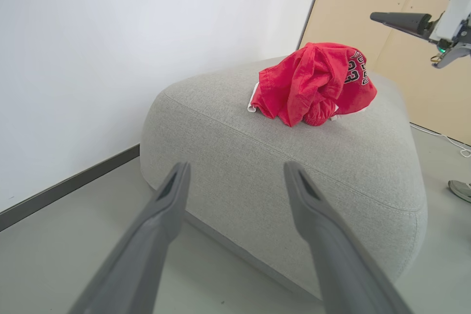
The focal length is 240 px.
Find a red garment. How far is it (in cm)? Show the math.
Pixel: (318, 82)
Edges: (254, 106), (365, 65)
Apparent span = √((365 − 254)² + (106 − 65)²) = 118 px
Physical span ≈ 18.5 cm
Depth = focal length × physical span / apparent span = 240 × 18.5 / 118 = 37.6 cm
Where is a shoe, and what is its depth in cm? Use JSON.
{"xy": [468, 192], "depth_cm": 100.1}
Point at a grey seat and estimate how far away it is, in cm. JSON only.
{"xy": [354, 152], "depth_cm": 38.0}
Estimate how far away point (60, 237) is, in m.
0.511
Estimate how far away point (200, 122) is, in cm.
42.6
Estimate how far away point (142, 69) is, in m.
0.653
